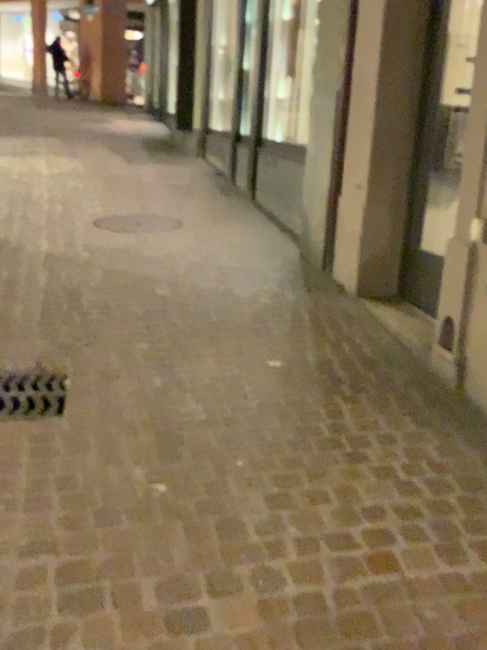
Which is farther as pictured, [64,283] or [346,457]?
[64,283]

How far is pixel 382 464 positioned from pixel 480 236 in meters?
1.07

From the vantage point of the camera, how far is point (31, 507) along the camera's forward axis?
2.24m

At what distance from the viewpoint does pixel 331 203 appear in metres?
4.84

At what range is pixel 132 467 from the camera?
8.08 feet

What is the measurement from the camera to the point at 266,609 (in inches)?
73.5

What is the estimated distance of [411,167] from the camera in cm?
435

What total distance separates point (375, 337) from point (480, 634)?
78.8 inches

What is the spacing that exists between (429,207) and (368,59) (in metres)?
0.93

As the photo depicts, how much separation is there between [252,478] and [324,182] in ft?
9.62

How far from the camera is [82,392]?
9.84 ft

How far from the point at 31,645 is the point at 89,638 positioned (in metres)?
0.13

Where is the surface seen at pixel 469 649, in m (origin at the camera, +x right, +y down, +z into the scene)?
(0.52, 0.75, 1.75)

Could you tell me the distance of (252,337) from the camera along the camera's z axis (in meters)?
3.61

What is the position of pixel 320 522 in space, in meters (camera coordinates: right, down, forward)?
(0.23, 0.57, 2.20)

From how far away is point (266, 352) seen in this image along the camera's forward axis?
11.3 feet

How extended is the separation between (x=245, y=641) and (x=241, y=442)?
0.94 m

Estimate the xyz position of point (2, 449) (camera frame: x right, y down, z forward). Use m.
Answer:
(-0.80, 0.41, 2.55)

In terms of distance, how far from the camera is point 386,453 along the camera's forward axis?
2.59m
